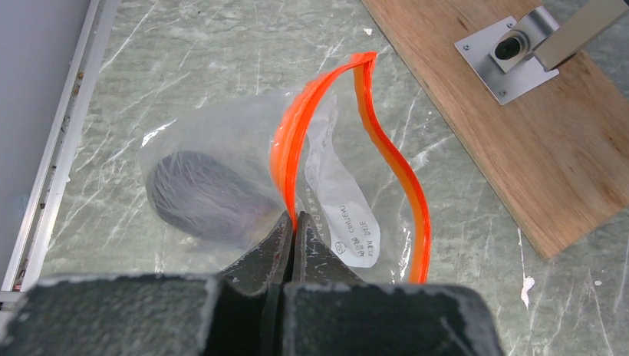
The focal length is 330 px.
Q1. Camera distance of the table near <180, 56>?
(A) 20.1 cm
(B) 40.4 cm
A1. B

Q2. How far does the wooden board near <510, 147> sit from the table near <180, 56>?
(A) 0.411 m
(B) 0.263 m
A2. A

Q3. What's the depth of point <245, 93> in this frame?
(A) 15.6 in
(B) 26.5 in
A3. A

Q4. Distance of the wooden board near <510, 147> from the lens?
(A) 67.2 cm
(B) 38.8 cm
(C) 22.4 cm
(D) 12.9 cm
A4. B

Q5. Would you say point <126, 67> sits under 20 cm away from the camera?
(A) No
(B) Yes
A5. A

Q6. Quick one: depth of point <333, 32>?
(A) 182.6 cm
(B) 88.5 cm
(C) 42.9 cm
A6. C

